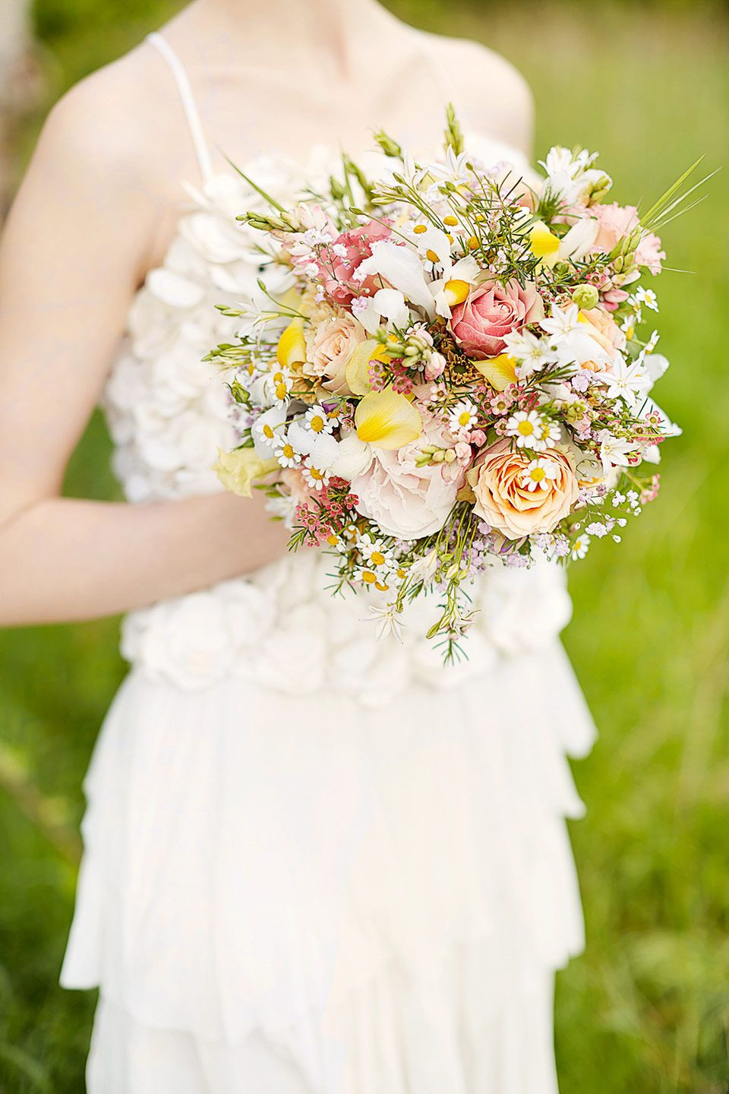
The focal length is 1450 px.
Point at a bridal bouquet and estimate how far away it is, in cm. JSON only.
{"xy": [449, 371], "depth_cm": 85.8}
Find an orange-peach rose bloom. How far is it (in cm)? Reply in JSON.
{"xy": [515, 494], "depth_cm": 84.0}
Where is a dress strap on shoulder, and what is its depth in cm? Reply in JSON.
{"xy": [184, 101], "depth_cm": 106.0}
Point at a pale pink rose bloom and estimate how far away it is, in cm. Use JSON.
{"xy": [410, 487], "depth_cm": 85.8}
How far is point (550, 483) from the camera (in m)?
0.844
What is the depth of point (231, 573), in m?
1.110
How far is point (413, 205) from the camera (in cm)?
90.5
